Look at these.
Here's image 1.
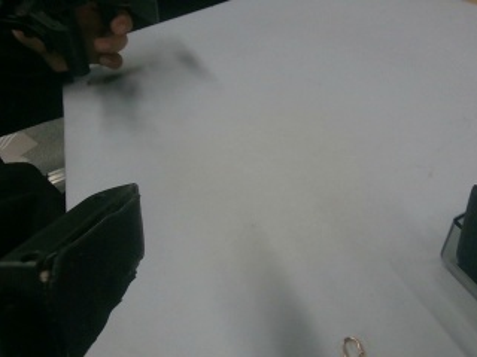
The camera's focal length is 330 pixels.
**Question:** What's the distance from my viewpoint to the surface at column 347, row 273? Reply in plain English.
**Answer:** From the viewpoint of this photo, the surface at column 347, row 273 is 7.3 in away.

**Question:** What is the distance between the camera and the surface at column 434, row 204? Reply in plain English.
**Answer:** The distance between the camera and the surface at column 434, row 204 comes out to 8.0 in.

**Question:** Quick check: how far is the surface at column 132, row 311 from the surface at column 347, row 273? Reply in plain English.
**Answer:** distance from the surface at column 132, row 311 to the surface at column 347, row 273 is roughly 5.2 in

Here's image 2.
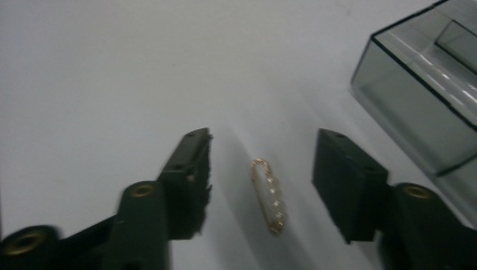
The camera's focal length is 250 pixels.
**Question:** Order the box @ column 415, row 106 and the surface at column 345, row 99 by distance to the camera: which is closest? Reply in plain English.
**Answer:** Comparing how far the box @ column 415, row 106 and the surface at column 345, row 99 are from the camera, the nearer is the box @ column 415, row 106.

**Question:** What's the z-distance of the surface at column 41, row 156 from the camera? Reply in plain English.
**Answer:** In this image, the depth of the surface at column 41, row 156 is roughly 6.0 in.

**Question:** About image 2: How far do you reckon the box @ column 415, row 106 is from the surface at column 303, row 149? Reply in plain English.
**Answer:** The distance of the box @ column 415, row 106 from the surface at column 303, row 149 is about 2.2 in.

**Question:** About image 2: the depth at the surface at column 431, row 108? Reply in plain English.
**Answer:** The surface at column 431, row 108 is at a depth of 3.8 in.

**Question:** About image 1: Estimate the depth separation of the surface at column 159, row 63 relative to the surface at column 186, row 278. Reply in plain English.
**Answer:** The extra depth of the surface at column 159, row 63 over the surface at column 186, row 278 is 8.9 in.

